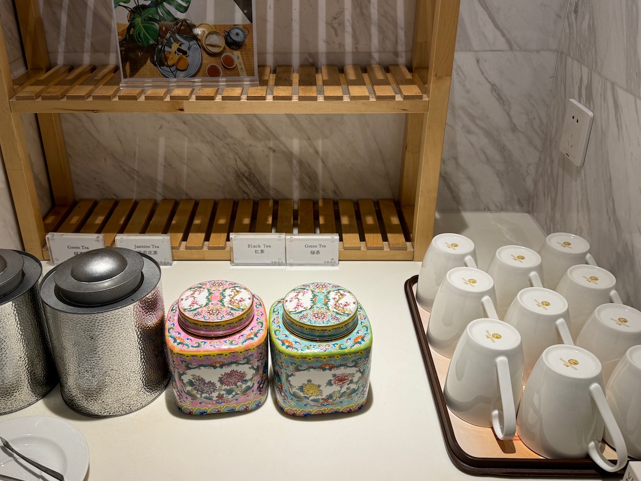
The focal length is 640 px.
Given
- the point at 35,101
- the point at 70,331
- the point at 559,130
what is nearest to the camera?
the point at 70,331

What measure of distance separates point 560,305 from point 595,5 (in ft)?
1.97

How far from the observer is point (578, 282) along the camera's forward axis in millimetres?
1031

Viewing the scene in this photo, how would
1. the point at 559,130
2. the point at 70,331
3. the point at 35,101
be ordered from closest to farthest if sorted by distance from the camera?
the point at 70,331, the point at 35,101, the point at 559,130

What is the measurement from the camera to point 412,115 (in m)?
1.39

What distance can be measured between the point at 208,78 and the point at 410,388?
26.8 inches

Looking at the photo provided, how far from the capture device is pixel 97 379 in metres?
0.93

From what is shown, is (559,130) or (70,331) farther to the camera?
(559,130)

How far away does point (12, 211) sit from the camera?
49.9 inches

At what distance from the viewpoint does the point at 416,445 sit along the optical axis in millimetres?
939

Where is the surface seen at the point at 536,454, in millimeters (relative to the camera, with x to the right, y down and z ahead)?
(298, 296, 914)

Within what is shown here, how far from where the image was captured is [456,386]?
37.4 inches

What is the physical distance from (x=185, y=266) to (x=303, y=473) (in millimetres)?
564

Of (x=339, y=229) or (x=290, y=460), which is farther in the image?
(x=339, y=229)

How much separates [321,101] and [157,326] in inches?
20.0

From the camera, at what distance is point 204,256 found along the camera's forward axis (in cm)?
134

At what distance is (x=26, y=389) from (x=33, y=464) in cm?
16

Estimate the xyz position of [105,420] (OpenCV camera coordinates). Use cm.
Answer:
(-33, 28, 97)

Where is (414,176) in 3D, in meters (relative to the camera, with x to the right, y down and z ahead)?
(0.21, -0.15, 1.47)

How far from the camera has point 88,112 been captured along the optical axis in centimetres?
130

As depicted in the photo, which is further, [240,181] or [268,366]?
[240,181]

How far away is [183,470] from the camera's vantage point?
892mm

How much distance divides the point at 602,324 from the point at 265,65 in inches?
32.9
